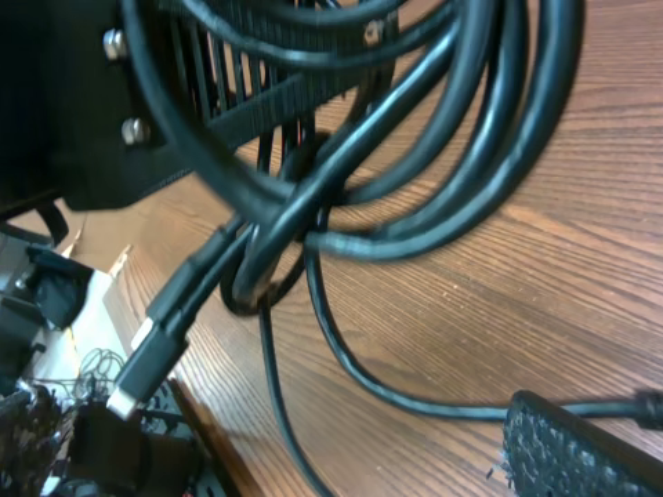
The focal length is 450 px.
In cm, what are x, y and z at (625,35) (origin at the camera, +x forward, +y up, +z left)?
(39.7, 17.9, -24.5)

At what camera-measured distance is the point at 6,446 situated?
69 millimetres

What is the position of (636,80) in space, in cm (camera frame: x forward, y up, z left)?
(37.3, 13.2, -23.8)

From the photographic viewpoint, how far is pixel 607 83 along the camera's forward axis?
38.7 cm

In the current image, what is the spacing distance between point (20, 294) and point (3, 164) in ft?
12.29

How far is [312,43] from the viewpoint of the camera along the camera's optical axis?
0.11m

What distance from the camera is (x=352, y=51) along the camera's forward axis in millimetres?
110

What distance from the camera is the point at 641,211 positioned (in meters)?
0.33

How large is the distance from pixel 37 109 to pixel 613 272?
34.7 cm

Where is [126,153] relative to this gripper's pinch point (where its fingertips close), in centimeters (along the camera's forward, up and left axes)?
(1.7, 5.9, 4.4)

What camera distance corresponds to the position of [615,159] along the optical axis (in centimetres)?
35.6

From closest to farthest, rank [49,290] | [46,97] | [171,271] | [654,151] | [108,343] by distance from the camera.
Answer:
[46,97] < [654,151] < [171,271] < [108,343] < [49,290]

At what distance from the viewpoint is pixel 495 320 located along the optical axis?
35.9 centimetres

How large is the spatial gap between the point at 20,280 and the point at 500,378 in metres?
3.66

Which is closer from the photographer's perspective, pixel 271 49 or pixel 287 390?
pixel 271 49

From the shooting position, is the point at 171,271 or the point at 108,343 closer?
the point at 171,271

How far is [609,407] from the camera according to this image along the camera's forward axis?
0.946ft

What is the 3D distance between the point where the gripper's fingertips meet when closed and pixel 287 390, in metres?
0.39

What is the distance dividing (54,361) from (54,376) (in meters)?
0.14

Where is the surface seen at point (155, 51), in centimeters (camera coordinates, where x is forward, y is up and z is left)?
(10.4, 4.8, 4.3)

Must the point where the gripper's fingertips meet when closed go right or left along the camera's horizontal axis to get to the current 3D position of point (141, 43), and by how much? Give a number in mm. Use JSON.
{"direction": "left", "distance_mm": 36}

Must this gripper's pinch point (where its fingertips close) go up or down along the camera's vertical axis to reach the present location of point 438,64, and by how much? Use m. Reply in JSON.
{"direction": "up", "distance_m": 0.069}

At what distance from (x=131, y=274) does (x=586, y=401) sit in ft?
2.53

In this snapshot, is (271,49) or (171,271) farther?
(171,271)

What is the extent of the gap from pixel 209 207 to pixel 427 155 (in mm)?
692

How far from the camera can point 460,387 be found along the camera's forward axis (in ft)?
1.16

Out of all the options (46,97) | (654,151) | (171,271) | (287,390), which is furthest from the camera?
(171,271)
